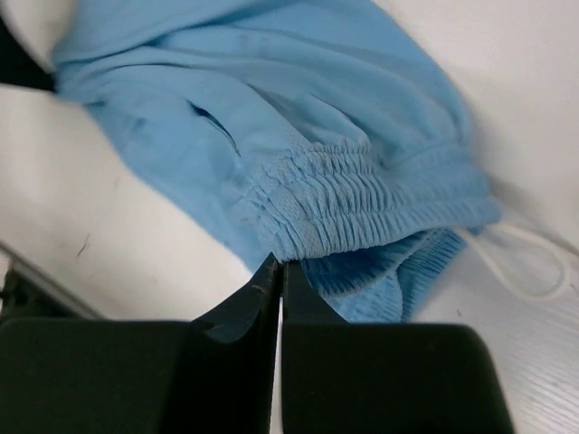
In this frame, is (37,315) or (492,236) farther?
(37,315)

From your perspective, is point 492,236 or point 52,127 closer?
point 492,236

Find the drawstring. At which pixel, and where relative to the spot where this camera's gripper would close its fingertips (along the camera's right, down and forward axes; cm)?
(520,262), offset (15.7, 1.4, 8.9)

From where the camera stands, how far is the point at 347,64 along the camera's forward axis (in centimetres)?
25.7

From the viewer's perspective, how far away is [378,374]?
31 millimetres

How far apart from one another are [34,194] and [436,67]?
51.7 centimetres

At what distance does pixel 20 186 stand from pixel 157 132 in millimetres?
290

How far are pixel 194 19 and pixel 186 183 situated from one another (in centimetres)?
14.7

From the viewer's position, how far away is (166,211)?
373 mm

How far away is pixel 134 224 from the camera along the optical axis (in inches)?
15.64

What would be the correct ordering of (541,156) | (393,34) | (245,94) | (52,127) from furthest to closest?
(52,127) > (245,94) > (393,34) > (541,156)

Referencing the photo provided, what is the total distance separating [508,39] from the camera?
0.23 meters

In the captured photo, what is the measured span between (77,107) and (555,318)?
51.4cm

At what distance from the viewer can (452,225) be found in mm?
198

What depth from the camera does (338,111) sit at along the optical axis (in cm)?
24.4

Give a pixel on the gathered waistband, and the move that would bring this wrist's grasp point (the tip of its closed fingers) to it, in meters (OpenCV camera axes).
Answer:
(335, 193), offset (0.022, -0.028, 0.002)

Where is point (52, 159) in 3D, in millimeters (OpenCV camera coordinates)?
(-317, -71, 454)

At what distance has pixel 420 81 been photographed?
24.1 cm

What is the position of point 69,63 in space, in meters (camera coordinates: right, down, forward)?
(-0.254, -0.168, 0.391)
